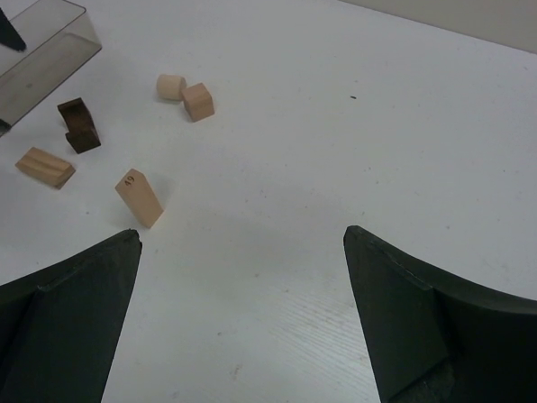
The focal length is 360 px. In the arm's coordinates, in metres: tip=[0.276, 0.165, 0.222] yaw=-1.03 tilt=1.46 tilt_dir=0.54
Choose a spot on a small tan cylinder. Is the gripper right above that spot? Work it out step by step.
Small tan cylinder: at (168, 85)
Spot straight below the gripper: (256, 335)
Offset right in the picture ≈ -0.106 m
Offset up in the picture ≈ 0.289 m
Picture right, in the arm's axes = (cos(yaw), sin(yaw)) = (cos(-1.03), sin(-1.03)) = (0.515, -0.857)
Picture up, in the arm's axes = (-sin(yaw), cos(yaw)) = (0.857, 0.515)
Move = offset right × picture right + offset up × picture up = -0.106 × (0.515, -0.857) + 0.289 × (0.857, 0.515) = (0.193, 0.240) m
New position = tip + move = (0.276, 0.165) + (0.193, 0.240) = (0.469, 0.405) m
Length of the move = √(0.193² + 0.240²) = 0.308 m
Lined up (within 0.02 m)? 0.308 ≥ 0.02, so no
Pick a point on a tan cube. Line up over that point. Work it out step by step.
Tan cube: at (196, 98)
Spot straight below the gripper: (256, 335)
Offset right in the picture ≈ -0.068 m
Offset up in the picture ≈ 0.259 m
Picture right, in the arm's axes = (cos(yaw), sin(yaw)) = (cos(-1.03), sin(-1.03)) = (0.515, -0.857)
Picture up, in the arm's axes = (-sin(yaw), cos(yaw)) = (0.857, 0.515)
Move = offset right × picture right + offset up × picture up = -0.068 × (0.515, -0.857) + 0.259 × (0.857, 0.515) = (0.187, 0.192) m
New position = tip + move = (0.276, 0.165) + (0.187, 0.192) = (0.463, 0.357) m
Length of the move = √(0.187² + 0.192²) = 0.268 m
Already lined up (within 0.02 m)? 0.268 ≥ 0.02, so no
